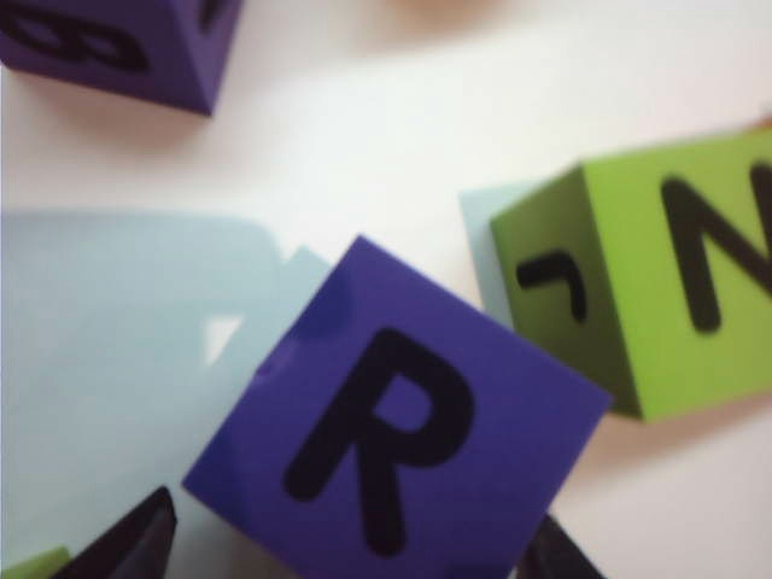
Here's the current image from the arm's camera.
**Question:** Could you work out how far sideways the hand has to go to line up with the purple block at x=403, y=440 (cm)? Tell me briefly.
**Answer:** Estimate: 1 centimetre right.

**Question:** What vertical offset, in the gripper frame, lies between the purple block at x=403, y=440 and the gripper's approach axis (cm)? Tell me briefly.
**Answer:** I'd say 2 centimetres up.

